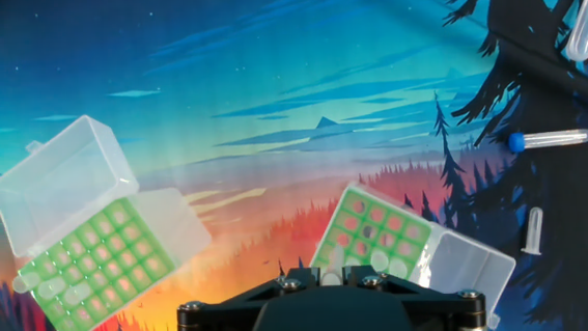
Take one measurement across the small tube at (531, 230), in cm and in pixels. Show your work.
True size ≈ 5.3 cm
Edge pixels: (530, 253), (533, 208)
Size in pixels = √((533 - 530)² + (253 - 208)²) = 45 px
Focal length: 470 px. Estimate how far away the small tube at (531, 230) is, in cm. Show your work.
Depth = focal length × true size / size in pixels = 470 × 5.3 / 45 = 55.4 cm
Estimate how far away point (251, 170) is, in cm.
56.2
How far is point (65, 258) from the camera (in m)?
0.435
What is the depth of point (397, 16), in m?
0.547
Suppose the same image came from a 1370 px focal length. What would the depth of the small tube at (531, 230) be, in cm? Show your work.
Depth = focal length × true size / size in pixels = 1370 × 5.3 / 45 = 161.4 cm
